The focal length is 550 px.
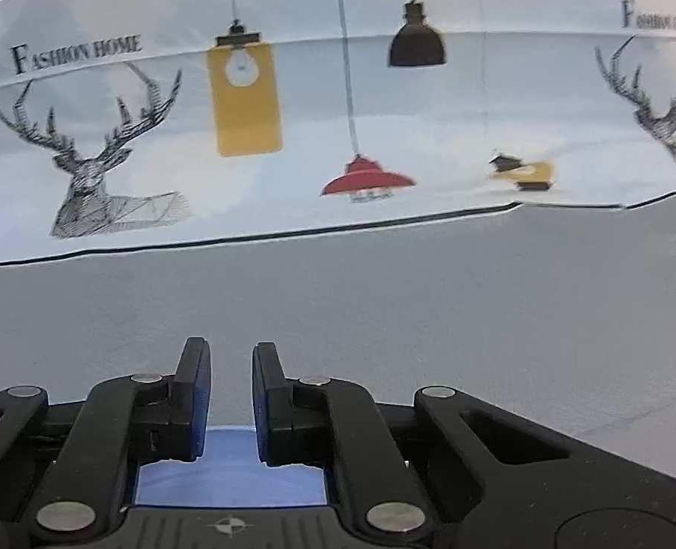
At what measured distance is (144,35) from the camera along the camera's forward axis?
0.468 meters

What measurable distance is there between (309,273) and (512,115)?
295mm

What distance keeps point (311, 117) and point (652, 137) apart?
393mm

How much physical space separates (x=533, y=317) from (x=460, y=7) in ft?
1.012

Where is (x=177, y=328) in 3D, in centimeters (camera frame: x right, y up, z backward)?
(-10.6, -3.7, -36.4)

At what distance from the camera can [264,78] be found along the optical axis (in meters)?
0.506

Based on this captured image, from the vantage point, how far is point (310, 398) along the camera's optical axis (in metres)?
0.107

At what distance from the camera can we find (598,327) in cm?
36.0

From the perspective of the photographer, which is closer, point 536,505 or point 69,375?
point 536,505

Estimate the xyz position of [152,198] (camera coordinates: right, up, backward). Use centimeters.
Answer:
(-16.5, 6.7, -47.9)

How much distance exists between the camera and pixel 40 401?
8.6 cm

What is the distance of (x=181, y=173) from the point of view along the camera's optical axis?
1.643 ft

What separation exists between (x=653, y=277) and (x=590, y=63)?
265 millimetres

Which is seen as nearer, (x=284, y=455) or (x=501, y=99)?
(x=284, y=455)

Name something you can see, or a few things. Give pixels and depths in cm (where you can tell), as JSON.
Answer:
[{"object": "plate", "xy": [230, 478]}, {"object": "grey counter", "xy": [313, 306], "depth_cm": 38.1}, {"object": "printed deer cloth", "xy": [238, 111], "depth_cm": 51.6}]

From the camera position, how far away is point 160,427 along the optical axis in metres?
0.094

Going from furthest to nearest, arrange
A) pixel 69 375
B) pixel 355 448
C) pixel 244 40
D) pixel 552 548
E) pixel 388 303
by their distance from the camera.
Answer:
pixel 244 40, pixel 388 303, pixel 69 375, pixel 355 448, pixel 552 548

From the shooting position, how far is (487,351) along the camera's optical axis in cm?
34.9
